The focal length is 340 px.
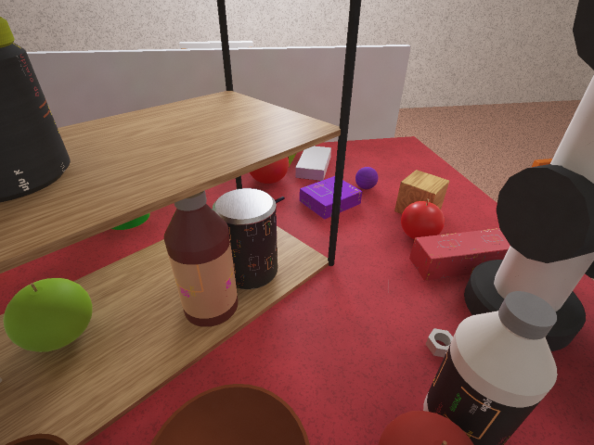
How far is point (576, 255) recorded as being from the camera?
299 millimetres

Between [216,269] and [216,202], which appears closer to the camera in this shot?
[216,269]

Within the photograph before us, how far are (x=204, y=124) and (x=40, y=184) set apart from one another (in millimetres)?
171

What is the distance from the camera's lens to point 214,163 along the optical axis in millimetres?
296

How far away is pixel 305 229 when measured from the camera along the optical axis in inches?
21.74

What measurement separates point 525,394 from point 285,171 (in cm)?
50.6

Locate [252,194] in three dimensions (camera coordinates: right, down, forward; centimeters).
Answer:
(-5.4, -3.4, 41.4)

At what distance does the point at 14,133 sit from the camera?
22.6 cm

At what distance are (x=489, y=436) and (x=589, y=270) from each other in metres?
0.211

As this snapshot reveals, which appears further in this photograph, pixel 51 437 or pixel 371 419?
pixel 371 419

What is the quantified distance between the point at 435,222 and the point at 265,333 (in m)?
0.289

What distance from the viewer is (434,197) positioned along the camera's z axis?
0.537m

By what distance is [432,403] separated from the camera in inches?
11.81

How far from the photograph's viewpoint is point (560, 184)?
0.294 m

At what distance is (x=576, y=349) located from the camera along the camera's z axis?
37.8 cm

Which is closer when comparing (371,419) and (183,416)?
(183,416)

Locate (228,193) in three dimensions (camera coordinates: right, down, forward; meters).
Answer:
(-0.083, -0.036, 0.415)
